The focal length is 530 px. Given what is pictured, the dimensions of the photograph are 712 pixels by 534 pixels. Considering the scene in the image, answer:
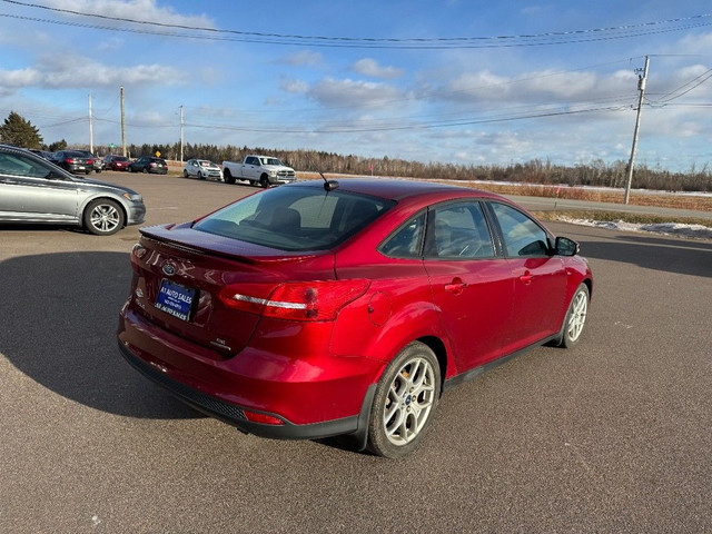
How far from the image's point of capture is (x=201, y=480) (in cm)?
288

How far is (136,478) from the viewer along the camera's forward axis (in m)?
2.85

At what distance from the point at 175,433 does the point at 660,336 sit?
5255 mm

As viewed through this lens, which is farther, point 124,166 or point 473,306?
point 124,166

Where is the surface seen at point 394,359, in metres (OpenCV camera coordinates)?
(0.22, 0.53, 3.03)

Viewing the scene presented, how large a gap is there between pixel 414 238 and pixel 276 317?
1.13m

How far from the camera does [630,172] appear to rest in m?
35.9

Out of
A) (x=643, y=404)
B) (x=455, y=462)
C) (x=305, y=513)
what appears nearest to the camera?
(x=305, y=513)

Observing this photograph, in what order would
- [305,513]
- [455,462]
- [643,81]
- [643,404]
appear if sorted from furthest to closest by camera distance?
[643,81], [643,404], [455,462], [305,513]

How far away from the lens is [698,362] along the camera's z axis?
17.0 feet

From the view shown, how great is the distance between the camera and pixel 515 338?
4.25 m

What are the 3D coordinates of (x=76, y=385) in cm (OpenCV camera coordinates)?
(-201, 85, 383)

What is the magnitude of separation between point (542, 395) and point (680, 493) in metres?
1.31

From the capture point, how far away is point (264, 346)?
2.72 metres

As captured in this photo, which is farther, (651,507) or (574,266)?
(574,266)

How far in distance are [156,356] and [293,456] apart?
1004 millimetres

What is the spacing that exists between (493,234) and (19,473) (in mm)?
3357

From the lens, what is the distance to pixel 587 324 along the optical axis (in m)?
6.31

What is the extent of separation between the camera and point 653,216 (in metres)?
22.9

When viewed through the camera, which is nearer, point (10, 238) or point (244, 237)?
point (244, 237)

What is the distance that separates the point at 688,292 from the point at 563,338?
4702 mm

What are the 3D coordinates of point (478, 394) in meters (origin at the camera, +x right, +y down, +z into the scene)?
(0.96, 1.00, 4.18)

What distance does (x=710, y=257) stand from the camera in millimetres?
12773
